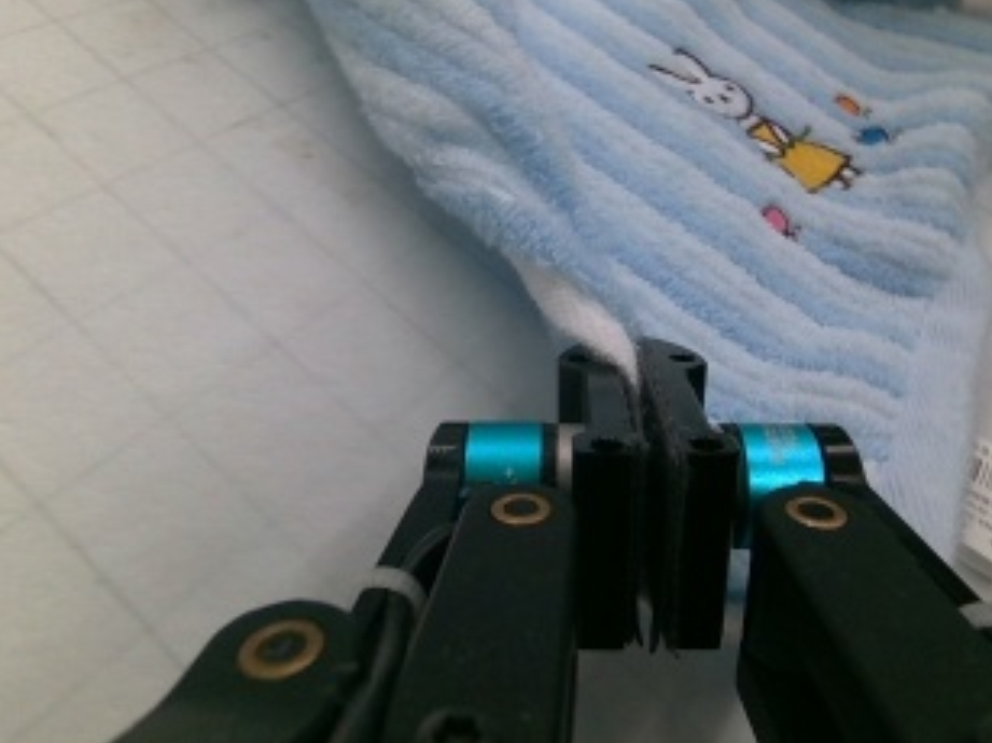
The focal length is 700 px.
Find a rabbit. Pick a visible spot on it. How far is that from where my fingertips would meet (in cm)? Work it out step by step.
Where the fingertips would meet: pixel (616, 411), depth ≈ 11.4 cm
Rabbit: pixel (809, 163), depth ≈ 17.5 cm
Ahead = object depth − fingertip depth = 17.5 − 11.4 = 6.1 cm
Right of the fingertips ≈ 5.4 cm
Down from the fingertips ≈ -5.8 cm
Distance = √(ahead² + right² + down²) = √(6.1² + 5.4² + (-5.8)²) = 10.0 cm
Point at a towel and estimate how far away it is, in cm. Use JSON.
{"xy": [709, 143], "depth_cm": 17.0}
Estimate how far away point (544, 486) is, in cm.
7.4
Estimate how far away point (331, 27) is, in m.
0.150
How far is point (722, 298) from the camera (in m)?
0.133
